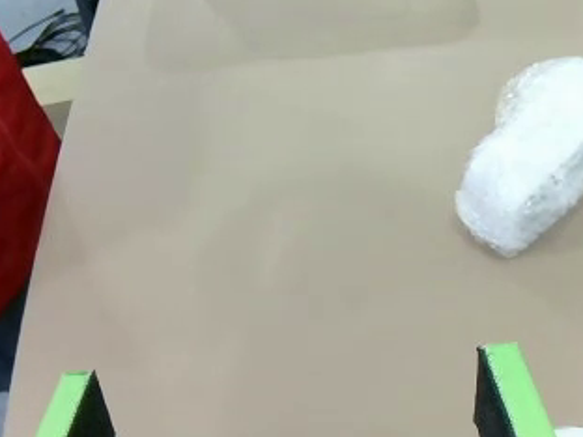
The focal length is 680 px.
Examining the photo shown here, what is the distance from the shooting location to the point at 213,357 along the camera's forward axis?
0.48 metres

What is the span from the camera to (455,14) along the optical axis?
0.64 m

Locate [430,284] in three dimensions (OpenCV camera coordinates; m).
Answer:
(0.102, 0.049, 0.489)

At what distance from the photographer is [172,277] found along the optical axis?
52.6 centimetres

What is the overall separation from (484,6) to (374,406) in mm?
409

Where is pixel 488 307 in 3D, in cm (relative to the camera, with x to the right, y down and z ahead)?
(14.1, 6.4, 47.2)

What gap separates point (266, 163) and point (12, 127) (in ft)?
1.01

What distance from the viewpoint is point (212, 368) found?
1.575ft

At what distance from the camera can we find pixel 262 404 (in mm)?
459

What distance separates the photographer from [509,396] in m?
0.12

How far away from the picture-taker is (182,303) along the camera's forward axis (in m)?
0.51

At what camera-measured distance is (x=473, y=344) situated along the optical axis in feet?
1.50

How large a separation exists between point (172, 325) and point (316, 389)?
0.12 metres

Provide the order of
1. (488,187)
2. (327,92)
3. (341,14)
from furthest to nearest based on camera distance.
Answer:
(341,14) > (327,92) > (488,187)

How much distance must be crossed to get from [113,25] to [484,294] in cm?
48.5

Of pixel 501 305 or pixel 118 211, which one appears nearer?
pixel 501 305

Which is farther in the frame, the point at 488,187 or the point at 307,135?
the point at 307,135

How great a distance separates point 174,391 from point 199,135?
235 mm

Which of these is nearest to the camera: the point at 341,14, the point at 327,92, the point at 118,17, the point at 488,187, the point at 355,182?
the point at 488,187

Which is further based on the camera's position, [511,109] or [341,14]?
[341,14]

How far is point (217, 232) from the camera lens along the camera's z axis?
541 millimetres

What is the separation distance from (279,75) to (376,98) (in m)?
0.10

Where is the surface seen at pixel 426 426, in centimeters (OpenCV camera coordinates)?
(9.0, 13.9, 43.3)
